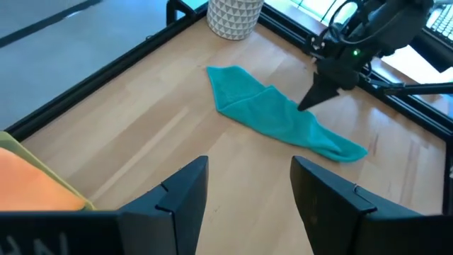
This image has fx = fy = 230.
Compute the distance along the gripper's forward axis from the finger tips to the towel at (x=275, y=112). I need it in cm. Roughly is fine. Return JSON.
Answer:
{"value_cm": 38}
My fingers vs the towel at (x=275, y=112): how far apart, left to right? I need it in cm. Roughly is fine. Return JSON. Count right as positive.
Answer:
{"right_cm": 9}
